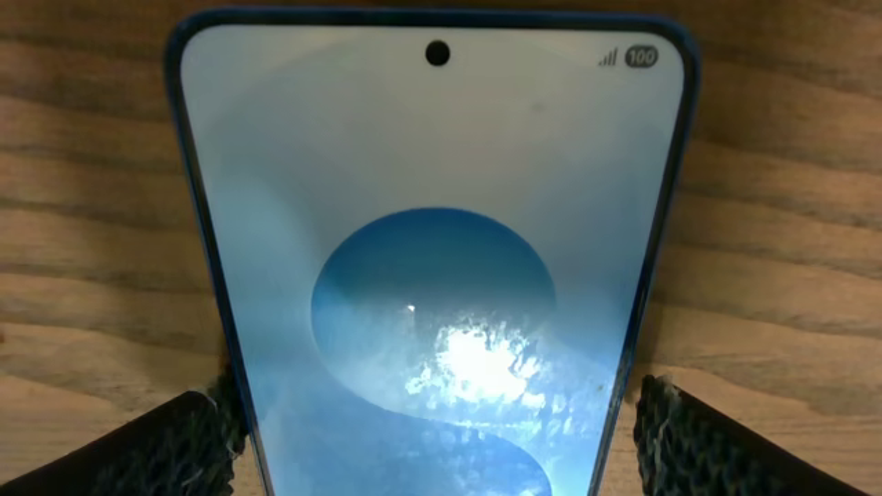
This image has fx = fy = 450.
The end effector reaches the phone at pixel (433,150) with its fingertips after moving 0 inches to the left, 2 inches up and 0 inches back.
